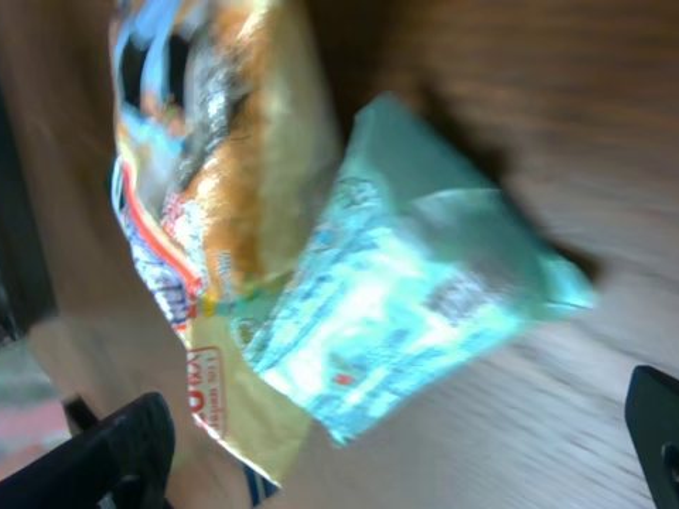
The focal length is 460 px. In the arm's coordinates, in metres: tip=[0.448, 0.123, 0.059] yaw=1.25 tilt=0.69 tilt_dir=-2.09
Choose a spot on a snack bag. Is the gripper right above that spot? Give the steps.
Snack bag: pixel (227, 140)
Going straight down, the gripper lands at: (484, 342)
Offset right in the picture ≈ -0.054 m
Offset up in the picture ≈ 0.055 m
Picture right, in the arm's axes = (cos(yaw), sin(yaw)) = (cos(1.25), sin(1.25)) = (0.315, 0.949)
Picture up, in the arm's axes = (-sin(yaw), cos(yaw)) = (-0.949, 0.315)
Move = offset right * picture right + offset up * picture up = -0.054 * (0.315, 0.949) + 0.055 * (-0.949, 0.315) = (-0.069, -0.034) m
New position = tip + move = (0.448, 0.123) + (-0.069, -0.034) = (0.379, 0.089) m
Length of the move = sqrt((-0.069)^2 + (-0.034)^2) = 0.077 m
Lined up (within 0.02 m)? 0.077 >= 0.02, so no
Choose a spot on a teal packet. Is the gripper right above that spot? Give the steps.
Teal packet: pixel (427, 276)
Going straight down, the gripper lands at: (484, 342)
Offset right in the picture ≈ -0.015 m
Offset up in the picture ≈ 0.018 m
Picture right, in the arm's axes = (cos(yaw), sin(yaw)) = (cos(1.25), sin(1.25)) = (0.315, 0.949)
Picture up, in the arm's axes = (-sin(yaw), cos(yaw)) = (-0.949, 0.315)
Move = offset right * picture right + offset up * picture up = -0.015 * (0.315, 0.949) + 0.018 * (-0.949, 0.315) = (-0.022, -0.009) m
New position = tip + move = (0.448, 0.123) + (-0.022, -0.009) = (0.426, 0.114) m
Length of the move = sqrt((-0.022)^2 + (-0.009)^2) = 0.024 m
Lined up (within 0.02 m)? 0.024 >= 0.02, so no
